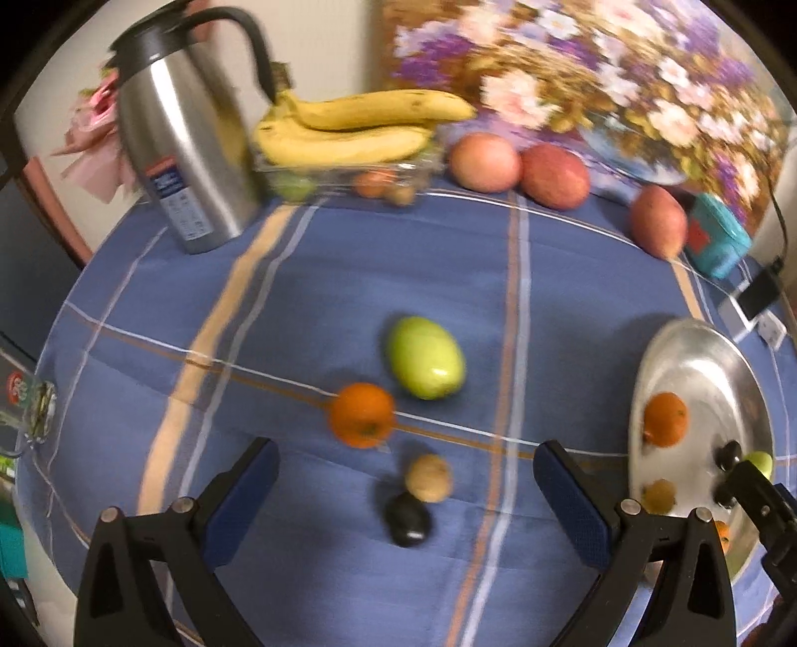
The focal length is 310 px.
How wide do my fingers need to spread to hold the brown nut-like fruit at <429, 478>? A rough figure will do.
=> 1 in.
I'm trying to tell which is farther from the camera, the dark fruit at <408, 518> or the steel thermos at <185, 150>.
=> The steel thermos.
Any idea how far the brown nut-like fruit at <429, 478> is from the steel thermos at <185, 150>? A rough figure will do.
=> 12 in.
